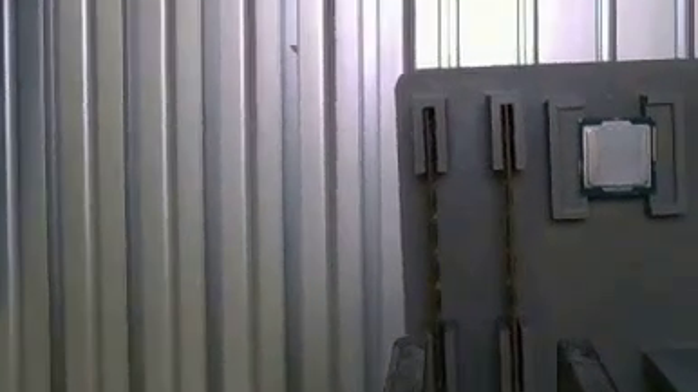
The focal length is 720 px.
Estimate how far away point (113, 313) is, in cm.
35.7
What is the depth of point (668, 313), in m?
0.350
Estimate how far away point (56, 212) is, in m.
0.356
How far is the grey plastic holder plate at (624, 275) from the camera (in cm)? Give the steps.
True span: about 15.7 cm
Edge pixels: (604, 64), (616, 384)
Span in the image = sqrt((616 - 604)^2 + (384 - 64)^2) = 320 px
Distance = focal length * true span / span in the image = 720 * 15.7 / 320 = 35.3 cm
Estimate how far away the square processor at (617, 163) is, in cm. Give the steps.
True span: about 3.6 cm
Edge pixels: (617, 120), (617, 196)
Span in the image = 196 - 120 = 76 px
Distance = focal length * true span / span in the image = 720 * 3.6 / 76 = 34.1 cm
